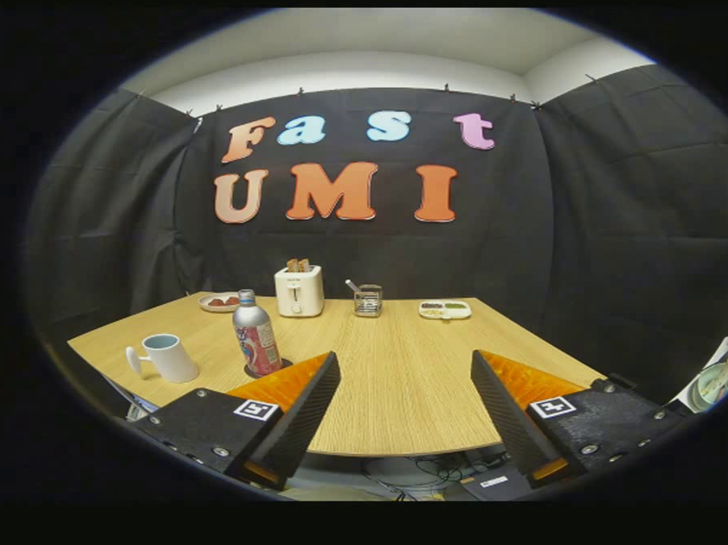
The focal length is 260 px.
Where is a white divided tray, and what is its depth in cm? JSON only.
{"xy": [439, 308], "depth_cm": 83.7}
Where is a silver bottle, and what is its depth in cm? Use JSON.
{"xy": [252, 324], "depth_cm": 33.0}
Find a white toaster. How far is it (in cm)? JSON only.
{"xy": [299, 285], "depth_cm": 71.6}
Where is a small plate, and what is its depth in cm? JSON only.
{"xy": [223, 296], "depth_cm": 82.5}
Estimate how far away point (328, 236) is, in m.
0.963
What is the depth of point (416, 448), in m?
0.249
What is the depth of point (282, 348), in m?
0.517
